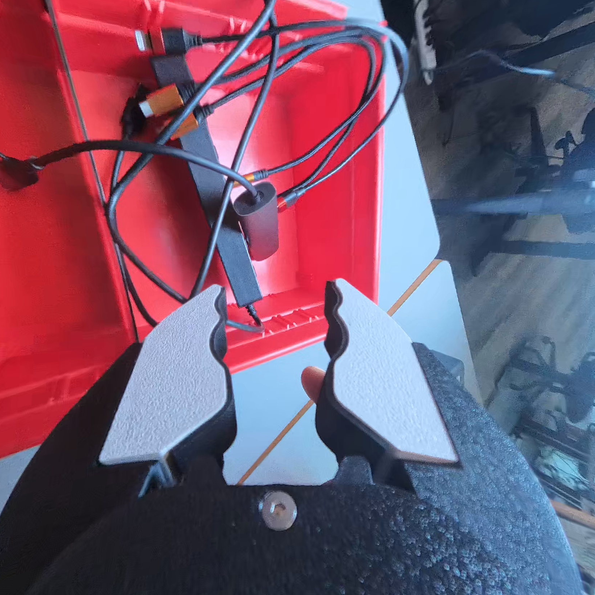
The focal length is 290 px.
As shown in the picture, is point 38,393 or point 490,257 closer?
point 38,393

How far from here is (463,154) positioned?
166.3 centimetres

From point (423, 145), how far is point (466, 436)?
5.555 ft

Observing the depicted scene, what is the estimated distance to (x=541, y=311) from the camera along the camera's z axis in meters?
2.896

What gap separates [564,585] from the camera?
0.046 m

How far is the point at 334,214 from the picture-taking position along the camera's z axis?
26.8 centimetres

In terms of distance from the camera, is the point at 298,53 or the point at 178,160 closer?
the point at 298,53

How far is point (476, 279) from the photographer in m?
2.073

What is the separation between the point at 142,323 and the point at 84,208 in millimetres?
99

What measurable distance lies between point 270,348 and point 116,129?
0.193 meters

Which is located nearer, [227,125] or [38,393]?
[38,393]

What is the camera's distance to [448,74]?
1450 millimetres

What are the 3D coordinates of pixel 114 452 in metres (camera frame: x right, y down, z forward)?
(-0.039, 0.033, 0.058)

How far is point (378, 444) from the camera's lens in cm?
6.4

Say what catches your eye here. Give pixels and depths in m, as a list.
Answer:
- long black hub (210, 184): 0.200 m
- bin (25, 296): 0.195 m
- dark grey oval hub (259, 221): 0.208 m

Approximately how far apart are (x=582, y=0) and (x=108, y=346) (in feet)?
6.775

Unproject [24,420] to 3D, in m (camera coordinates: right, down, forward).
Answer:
(-0.147, 0.066, 0.145)

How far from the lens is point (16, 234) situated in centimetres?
18.6
